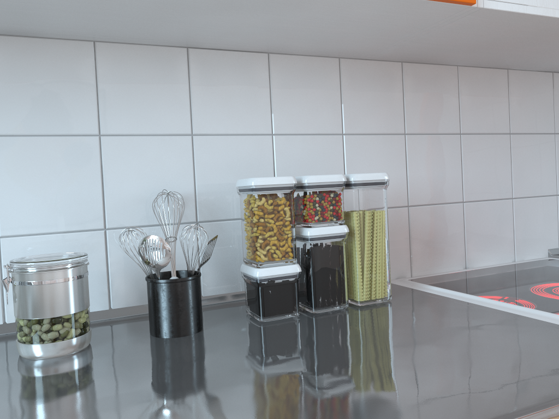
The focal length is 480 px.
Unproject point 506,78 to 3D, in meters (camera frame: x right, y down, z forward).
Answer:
(0.69, -0.36, 1.38)

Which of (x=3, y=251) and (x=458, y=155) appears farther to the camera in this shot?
(x=458, y=155)

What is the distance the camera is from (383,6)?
0.85m

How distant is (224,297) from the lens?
3.45 feet

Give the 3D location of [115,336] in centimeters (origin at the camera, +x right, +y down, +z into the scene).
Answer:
(-26, 23, 83)

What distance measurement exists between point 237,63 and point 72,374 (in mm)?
708

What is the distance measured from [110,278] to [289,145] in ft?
1.59

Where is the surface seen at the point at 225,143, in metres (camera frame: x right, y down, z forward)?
(-0.09, -0.13, 1.06)

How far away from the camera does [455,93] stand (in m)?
1.31

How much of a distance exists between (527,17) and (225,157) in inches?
26.1

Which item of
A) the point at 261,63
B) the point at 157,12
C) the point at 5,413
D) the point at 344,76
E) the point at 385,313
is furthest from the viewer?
the point at 344,76

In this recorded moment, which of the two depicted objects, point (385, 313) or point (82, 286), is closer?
point (82, 286)

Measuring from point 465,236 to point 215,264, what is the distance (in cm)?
71

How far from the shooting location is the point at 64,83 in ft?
3.05

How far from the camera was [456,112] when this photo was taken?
4.30ft

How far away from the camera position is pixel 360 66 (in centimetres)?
119

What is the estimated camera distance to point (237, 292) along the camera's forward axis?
1.07m

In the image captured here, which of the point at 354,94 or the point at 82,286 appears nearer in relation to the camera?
the point at 82,286

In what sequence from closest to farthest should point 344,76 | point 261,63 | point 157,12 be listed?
1. point 157,12
2. point 261,63
3. point 344,76

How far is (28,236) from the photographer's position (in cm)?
91

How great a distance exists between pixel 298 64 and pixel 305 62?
2 centimetres

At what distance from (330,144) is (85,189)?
0.56 metres

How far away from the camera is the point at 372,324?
2.70 ft
